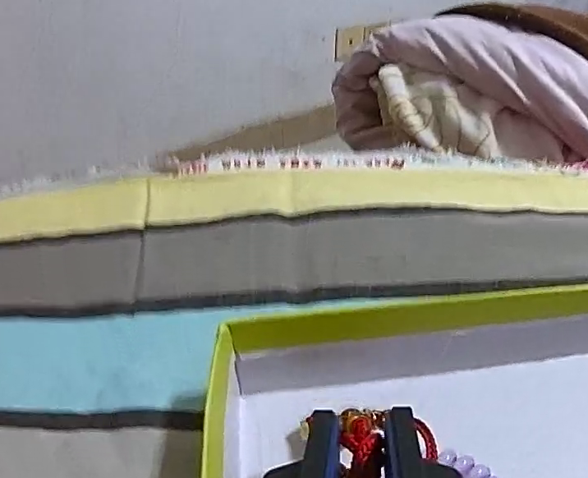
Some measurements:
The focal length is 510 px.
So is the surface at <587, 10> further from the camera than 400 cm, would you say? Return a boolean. False
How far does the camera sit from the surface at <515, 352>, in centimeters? 15.8 cm.
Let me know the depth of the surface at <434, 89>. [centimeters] 50.5 cm.
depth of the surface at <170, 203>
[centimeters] 24.5 cm.
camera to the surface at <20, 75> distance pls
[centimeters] 88.2 cm.
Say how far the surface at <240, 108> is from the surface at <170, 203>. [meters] 1.010 m.
